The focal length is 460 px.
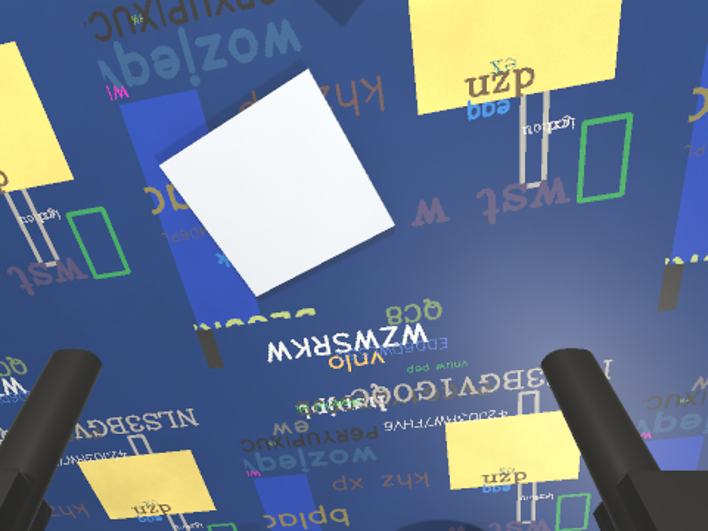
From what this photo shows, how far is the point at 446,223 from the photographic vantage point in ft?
0.714

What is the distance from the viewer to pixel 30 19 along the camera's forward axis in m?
0.171

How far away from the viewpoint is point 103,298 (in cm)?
22.9

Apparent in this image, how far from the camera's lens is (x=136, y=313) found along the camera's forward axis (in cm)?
23.4

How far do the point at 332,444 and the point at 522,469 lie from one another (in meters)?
0.118

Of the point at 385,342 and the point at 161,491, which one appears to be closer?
the point at 385,342

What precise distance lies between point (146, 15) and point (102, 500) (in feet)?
0.982

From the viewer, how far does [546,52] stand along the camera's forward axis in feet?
0.614

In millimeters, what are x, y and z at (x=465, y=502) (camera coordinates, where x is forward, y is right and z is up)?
(306, 71, -153)

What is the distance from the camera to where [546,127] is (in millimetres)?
200

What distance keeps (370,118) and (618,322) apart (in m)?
0.163

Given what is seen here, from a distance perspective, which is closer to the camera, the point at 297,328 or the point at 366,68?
the point at 366,68

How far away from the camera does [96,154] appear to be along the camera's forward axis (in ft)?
0.642

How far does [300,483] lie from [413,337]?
0.131 metres

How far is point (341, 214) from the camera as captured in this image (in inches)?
8.26

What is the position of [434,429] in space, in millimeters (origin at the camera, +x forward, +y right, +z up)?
(276, 46, -96)
